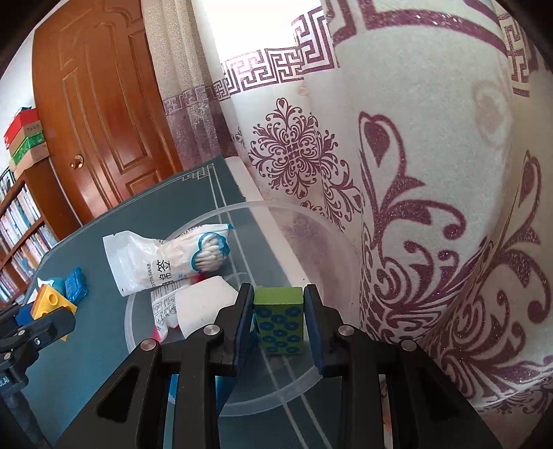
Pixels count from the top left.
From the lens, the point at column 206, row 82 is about forty-two centimetres away.
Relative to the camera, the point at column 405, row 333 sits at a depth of seven centimetres.
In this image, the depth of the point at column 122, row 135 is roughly seventy-three centimetres.
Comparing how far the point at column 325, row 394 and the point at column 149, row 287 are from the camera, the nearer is the point at column 325, row 394.
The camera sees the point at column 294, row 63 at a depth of twenty centimetres.
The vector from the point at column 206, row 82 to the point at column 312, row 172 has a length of forty centimetres.
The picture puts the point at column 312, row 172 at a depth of thirty centimetres.
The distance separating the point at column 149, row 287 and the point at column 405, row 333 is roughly twenty-one centimetres.
